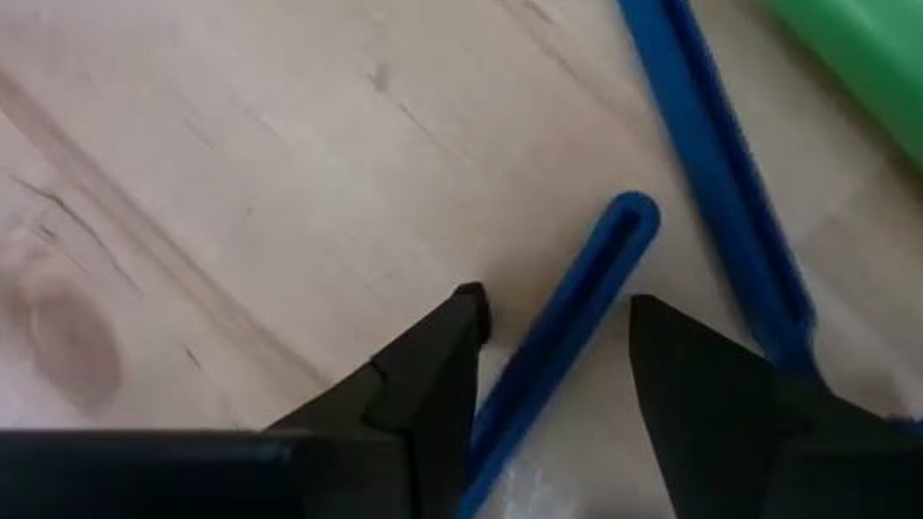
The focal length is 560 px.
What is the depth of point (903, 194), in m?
0.105
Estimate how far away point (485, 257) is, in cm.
10.7
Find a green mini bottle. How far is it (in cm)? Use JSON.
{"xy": [913, 57], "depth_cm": 8.7}
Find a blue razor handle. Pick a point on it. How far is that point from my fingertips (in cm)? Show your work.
Where the fingertips would meet: pixel (556, 331), depth ≈ 11.0 cm
Blue razor handle: pixel (579, 286), depth ≈ 10.3 cm
Ahead = object depth - fingertip depth = 10.3 - 11.0 = -0.7 cm
Right of the fingertips ≈ 0.4 cm
Down from the fingertips ≈ -0.9 cm
Total distance = √(ahead² + right² + down²) = √((-0.7)² + 0.4² + (-0.9)²) = 1.2 cm
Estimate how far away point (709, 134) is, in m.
0.101
